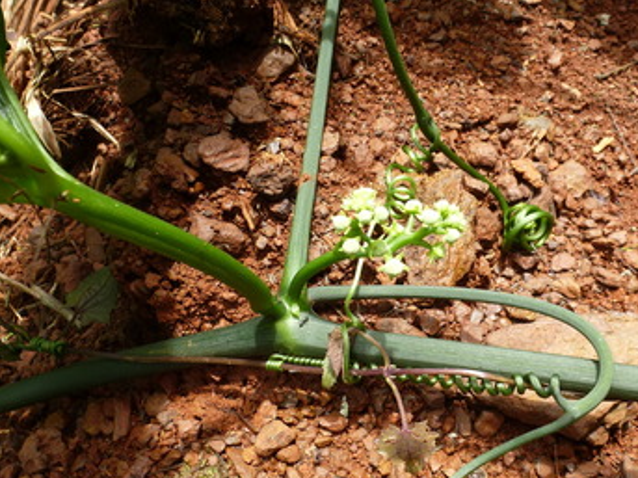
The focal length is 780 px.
Between the thick green stem at (159, 239) and the green leaf at (93, 298), the lens is nearest to the thick green stem.
Of the flower cluster and the rock at (571, 343), the one farther from the camera is the rock.
The overall length of the flower cluster works out to 0.03 metres.
